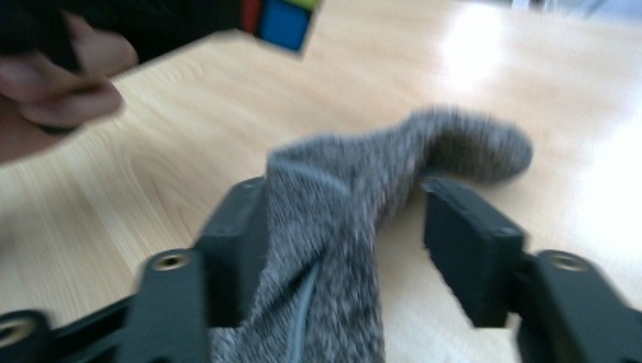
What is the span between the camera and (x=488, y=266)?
0.069 meters

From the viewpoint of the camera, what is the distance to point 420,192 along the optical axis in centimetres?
21.5

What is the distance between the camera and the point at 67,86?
0.155 meters

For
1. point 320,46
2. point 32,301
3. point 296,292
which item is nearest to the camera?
point 296,292

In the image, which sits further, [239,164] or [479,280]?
[239,164]

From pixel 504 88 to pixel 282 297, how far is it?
26.1 centimetres

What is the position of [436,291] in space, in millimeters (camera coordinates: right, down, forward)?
(60, 57, 168)

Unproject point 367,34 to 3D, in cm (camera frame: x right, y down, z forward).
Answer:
(5.8, -18.1, 40.3)

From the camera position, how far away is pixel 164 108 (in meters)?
0.334

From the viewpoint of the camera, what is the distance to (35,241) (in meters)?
0.226

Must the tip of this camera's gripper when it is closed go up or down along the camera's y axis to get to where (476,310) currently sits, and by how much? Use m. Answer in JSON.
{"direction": "down", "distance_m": 0.022}

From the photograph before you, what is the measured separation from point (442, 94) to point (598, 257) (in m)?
0.173

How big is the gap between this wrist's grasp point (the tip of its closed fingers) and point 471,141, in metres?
0.124

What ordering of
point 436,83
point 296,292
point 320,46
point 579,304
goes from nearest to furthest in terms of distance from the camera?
point 579,304 → point 296,292 → point 436,83 → point 320,46

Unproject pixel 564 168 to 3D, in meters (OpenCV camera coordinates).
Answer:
(0.161, -0.008, 0.215)

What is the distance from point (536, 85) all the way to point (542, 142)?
8.1 centimetres

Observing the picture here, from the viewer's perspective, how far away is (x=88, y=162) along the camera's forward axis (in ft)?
0.931

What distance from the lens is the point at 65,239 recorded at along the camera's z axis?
22.3cm

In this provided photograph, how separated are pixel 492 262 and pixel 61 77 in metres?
0.185

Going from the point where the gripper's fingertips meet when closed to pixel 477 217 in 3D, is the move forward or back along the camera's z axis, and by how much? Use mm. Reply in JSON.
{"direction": "back", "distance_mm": 37}

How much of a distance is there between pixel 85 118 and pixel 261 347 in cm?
14.6

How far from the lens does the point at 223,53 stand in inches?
16.33

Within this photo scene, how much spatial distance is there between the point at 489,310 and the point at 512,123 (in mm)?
225

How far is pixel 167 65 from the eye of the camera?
0.409 meters

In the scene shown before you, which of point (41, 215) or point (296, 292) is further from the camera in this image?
point (41, 215)

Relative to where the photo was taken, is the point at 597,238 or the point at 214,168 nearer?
the point at 597,238

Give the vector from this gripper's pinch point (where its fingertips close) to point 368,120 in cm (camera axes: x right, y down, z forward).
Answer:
(3.2, -5.8, 16.5)
